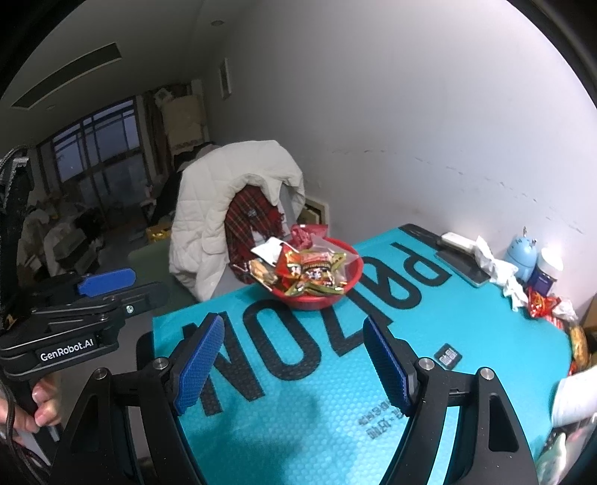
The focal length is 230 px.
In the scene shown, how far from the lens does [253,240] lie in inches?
36.81

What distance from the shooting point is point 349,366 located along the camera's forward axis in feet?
0.92

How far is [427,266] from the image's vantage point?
0.44 m

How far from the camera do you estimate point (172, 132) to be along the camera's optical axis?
2.34 meters

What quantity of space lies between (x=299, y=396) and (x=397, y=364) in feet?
0.73

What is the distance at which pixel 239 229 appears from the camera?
88.8 centimetres

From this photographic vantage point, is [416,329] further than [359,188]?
No

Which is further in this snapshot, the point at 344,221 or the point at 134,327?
the point at 134,327

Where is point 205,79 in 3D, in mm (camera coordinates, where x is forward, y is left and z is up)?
(2120, 1116, 2213)

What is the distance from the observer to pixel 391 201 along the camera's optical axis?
2.245ft

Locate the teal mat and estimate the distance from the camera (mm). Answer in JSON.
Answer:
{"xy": [336, 392], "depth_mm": 250}

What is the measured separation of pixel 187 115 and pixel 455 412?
3.32m

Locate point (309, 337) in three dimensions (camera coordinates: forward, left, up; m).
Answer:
(0.330, -0.023, -0.124)

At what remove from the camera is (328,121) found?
31.33 inches

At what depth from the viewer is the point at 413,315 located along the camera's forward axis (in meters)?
0.34

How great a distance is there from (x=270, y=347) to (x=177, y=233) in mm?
679

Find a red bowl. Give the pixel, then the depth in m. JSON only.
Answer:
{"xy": [317, 295], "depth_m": 0.319}

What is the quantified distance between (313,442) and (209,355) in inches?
8.00

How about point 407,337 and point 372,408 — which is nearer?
point 372,408
